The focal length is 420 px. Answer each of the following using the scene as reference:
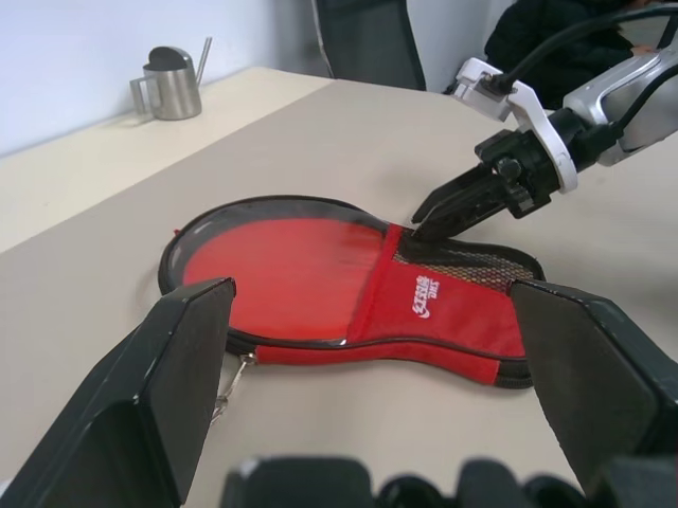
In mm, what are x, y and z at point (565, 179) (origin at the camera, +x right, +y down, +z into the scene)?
(159, -54, 290)

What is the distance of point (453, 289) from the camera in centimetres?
30.1

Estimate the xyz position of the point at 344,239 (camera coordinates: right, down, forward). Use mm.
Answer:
(6, -14, 354)

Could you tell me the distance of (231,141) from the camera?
587 mm

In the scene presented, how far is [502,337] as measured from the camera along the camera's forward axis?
0.893ft

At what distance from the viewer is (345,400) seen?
0.251 meters

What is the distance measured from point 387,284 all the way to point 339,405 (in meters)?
0.096

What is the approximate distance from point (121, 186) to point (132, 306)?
239 millimetres

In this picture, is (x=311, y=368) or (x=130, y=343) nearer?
(x=130, y=343)

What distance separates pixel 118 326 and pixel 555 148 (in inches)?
13.02

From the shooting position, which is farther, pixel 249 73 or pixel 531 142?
pixel 249 73

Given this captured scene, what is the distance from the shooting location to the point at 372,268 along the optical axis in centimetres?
32.4

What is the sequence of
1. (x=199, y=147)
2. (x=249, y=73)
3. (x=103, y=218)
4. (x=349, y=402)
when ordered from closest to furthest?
(x=349, y=402), (x=103, y=218), (x=199, y=147), (x=249, y=73)

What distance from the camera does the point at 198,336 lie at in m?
0.078

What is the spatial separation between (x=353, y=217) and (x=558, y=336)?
0.298m

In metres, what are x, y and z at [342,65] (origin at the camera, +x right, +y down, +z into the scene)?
(0.013, -0.434, 0.943)

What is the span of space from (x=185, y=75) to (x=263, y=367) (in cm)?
52.3

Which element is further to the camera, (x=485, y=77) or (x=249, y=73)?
(x=249, y=73)

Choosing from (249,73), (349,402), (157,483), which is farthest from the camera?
(249,73)

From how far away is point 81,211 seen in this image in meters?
0.448

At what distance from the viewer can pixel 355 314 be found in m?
0.286

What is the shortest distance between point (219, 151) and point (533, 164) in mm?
401

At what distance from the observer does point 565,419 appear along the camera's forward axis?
0.256ft
